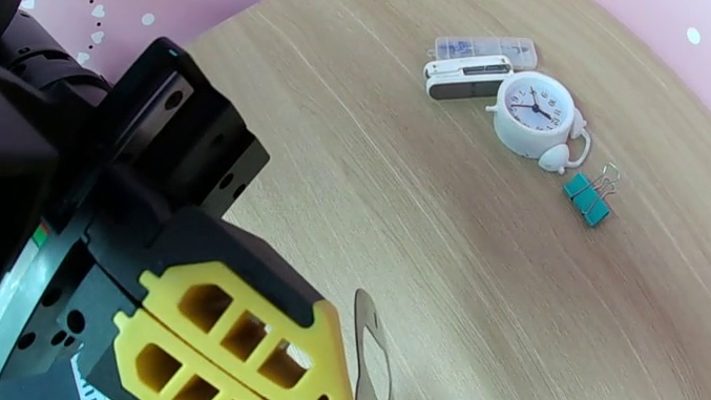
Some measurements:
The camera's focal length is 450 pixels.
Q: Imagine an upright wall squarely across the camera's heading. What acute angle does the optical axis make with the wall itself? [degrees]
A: 28
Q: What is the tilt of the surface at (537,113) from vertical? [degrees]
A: 86
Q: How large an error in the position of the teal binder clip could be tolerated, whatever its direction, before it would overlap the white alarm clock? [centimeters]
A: 1.5
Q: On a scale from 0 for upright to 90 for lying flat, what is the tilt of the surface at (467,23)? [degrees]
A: 90
